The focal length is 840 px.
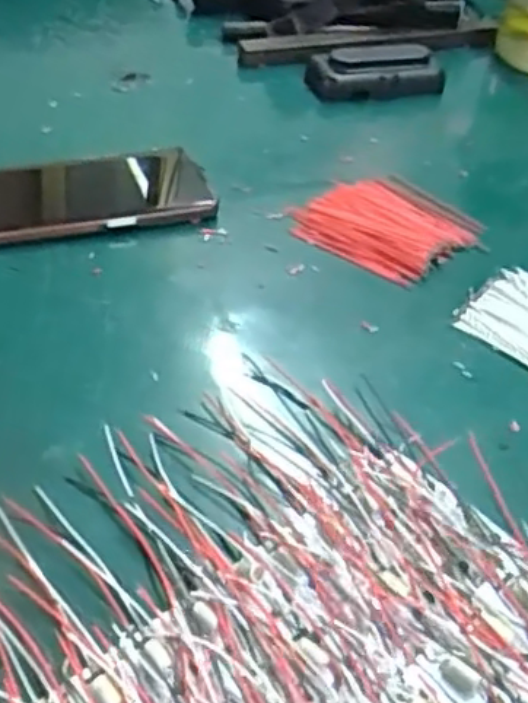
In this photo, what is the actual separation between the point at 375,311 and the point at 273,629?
0.674ft

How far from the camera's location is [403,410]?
1.335ft

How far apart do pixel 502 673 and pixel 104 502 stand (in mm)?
171

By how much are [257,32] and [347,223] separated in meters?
0.28

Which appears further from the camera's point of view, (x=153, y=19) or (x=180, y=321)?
(x=153, y=19)

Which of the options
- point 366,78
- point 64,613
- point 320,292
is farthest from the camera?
point 366,78

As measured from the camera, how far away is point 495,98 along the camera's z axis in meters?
0.69

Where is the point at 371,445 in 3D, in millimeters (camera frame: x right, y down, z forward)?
(49, 43, 387)

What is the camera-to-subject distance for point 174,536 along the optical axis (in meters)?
0.34

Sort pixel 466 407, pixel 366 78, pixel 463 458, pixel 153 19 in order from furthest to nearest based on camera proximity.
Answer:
1. pixel 153 19
2. pixel 366 78
3. pixel 466 407
4. pixel 463 458

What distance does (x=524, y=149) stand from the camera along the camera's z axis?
0.68m

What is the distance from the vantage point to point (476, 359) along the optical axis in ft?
1.46

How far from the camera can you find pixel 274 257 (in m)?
0.50

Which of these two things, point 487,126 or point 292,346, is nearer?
point 292,346

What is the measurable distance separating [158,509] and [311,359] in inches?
4.91

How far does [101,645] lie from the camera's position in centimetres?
30.8

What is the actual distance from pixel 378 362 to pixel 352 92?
30.3cm

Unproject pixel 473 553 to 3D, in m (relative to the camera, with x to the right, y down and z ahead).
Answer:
(0.085, 0.082, 0.344)

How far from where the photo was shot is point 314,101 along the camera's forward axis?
2.162 feet

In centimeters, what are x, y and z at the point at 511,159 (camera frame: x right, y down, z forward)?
(20.0, -15.5, 68.2)

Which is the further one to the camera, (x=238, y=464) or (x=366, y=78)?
(x=366, y=78)

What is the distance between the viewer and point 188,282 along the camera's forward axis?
481 millimetres
